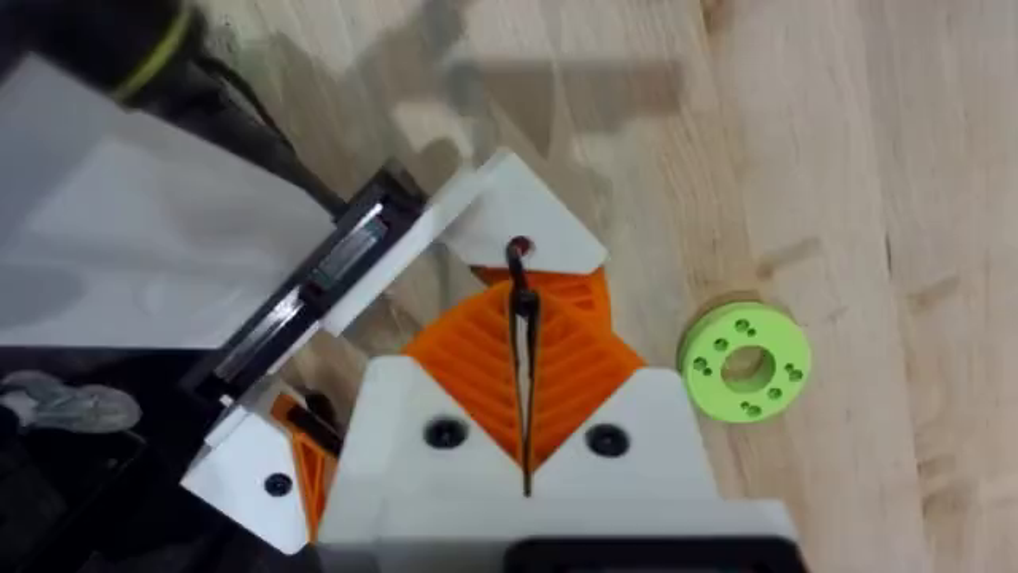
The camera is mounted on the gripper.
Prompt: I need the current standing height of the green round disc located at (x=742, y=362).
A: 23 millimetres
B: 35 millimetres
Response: A

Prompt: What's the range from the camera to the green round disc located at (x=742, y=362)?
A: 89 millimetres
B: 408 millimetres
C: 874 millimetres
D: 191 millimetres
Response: B

